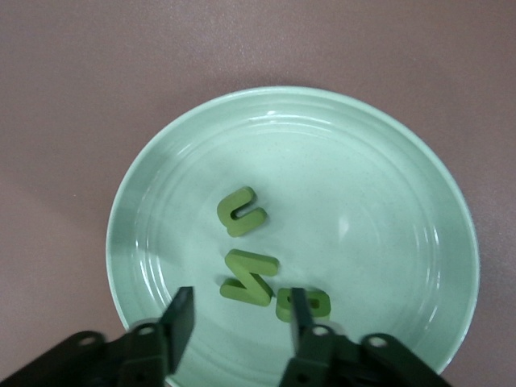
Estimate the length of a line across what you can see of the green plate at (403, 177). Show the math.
Physical size ≈ 19.2 cm
Edges: (106, 251), (472, 219)
Size in the image = sqrt((472 - 106)^2 + (251 - 219)^2) = 367 px
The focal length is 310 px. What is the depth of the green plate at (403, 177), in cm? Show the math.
Depth = focal length * physical size / size in the image = 310 * 19.2 / 367 = 16.2 cm
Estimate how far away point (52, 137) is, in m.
0.20
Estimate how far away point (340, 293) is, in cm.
18.8
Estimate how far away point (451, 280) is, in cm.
16.2
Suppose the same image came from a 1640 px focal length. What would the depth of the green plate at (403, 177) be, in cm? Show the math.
Depth = focal length * physical size / size in the image = 1640 * 19.2 / 367 = 85.8 cm
